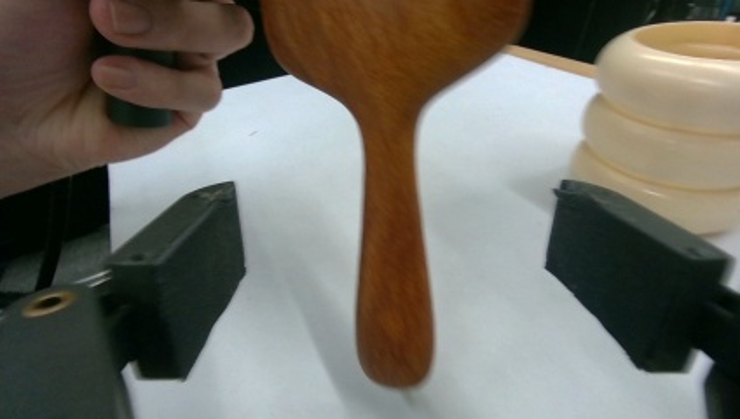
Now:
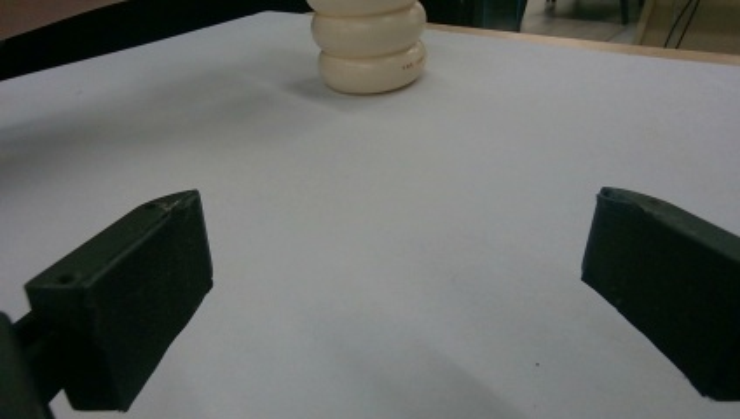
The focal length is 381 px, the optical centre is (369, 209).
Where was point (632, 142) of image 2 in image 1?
out of view
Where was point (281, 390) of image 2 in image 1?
out of view
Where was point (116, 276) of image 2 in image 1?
on the gripper
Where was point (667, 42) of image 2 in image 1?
out of view
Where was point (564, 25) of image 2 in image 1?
out of view
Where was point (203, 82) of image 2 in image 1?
hidden
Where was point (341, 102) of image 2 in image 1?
hidden
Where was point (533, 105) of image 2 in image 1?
out of view
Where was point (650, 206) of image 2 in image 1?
on the gripper
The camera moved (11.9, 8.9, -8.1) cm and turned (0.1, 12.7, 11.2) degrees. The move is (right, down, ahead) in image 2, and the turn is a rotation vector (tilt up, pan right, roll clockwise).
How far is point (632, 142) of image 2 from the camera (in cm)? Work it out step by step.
Same point in image 1: out of view, so can't triangulate
Depth: about 23.6 cm
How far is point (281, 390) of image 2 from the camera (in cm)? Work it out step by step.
Same point in image 1: out of view, so can't triangulate
Depth: about 13.4 cm
